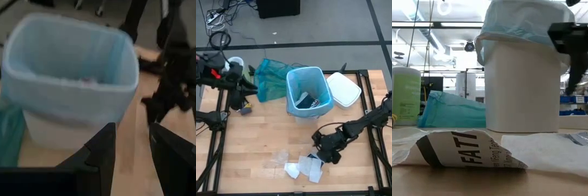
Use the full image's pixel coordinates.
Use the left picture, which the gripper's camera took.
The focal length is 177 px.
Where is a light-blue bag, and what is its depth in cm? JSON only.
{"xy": [68, 49], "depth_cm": 40.2}
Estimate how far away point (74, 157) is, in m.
0.064
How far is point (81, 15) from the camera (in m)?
2.459
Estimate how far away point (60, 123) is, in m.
0.312
